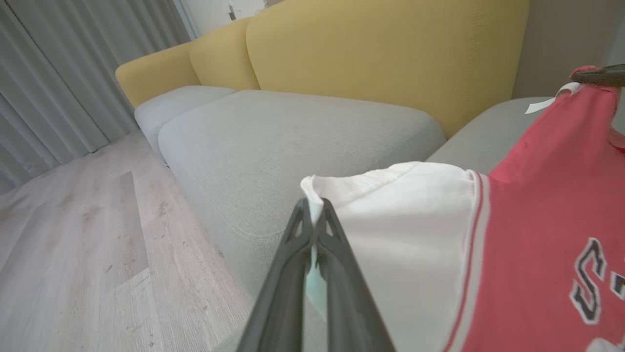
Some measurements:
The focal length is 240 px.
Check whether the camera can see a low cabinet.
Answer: nope
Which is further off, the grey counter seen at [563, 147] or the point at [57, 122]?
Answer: not visible
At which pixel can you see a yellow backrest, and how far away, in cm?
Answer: [366, 59], 70cm
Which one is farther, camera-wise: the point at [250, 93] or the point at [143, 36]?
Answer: point at [143, 36]
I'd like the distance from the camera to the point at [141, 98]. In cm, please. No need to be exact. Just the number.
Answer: 202
